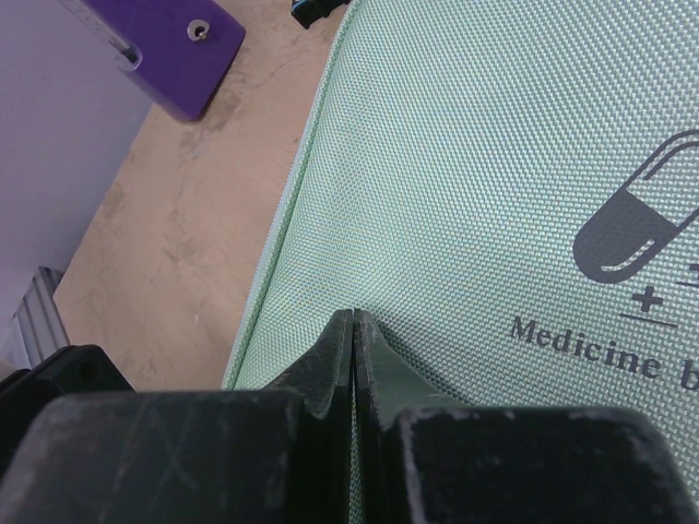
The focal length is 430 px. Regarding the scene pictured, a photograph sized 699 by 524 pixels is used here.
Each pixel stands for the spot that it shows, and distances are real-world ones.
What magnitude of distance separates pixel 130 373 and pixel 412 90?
0.352 metres

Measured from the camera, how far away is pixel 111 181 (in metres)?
0.564

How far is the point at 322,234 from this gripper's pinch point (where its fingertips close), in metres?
0.032

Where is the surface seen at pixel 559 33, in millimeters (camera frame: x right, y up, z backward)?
(56, 66, -119)

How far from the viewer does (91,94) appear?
1.664 feet

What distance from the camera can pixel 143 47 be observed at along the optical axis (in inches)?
14.35

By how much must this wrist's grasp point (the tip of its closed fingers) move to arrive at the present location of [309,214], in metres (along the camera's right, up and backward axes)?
(-0.016, 0.038, -0.007)

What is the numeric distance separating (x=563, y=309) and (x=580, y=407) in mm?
83

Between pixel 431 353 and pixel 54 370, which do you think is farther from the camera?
pixel 54 370

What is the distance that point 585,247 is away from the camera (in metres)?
0.108

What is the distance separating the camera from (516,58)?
0.124 meters

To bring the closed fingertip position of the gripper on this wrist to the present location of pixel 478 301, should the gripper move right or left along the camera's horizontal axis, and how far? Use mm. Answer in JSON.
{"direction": "right", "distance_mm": 35}

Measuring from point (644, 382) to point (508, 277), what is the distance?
0.130 ft

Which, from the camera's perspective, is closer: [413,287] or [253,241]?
[413,287]

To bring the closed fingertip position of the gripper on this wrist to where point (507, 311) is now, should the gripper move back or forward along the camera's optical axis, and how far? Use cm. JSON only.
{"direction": "back", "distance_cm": 3.3}

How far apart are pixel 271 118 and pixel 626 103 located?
0.952 feet

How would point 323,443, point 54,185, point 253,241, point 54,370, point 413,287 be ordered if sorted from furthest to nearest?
point 54,185
point 253,241
point 54,370
point 413,287
point 323,443

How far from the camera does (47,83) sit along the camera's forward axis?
477 mm

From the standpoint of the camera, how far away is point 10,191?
503 mm

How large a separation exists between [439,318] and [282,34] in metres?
0.345

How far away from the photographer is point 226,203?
1.161 ft

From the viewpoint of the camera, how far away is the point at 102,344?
418 mm

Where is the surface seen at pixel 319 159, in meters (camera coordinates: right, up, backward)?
(-0.014, 0.040, -0.159)

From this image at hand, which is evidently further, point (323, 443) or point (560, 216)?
point (560, 216)

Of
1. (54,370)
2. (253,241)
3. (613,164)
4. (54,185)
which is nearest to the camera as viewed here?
(613,164)

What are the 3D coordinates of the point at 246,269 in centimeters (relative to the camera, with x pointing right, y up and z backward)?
(-8.3, 0.0, -31.7)

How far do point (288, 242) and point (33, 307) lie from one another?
1.815 feet
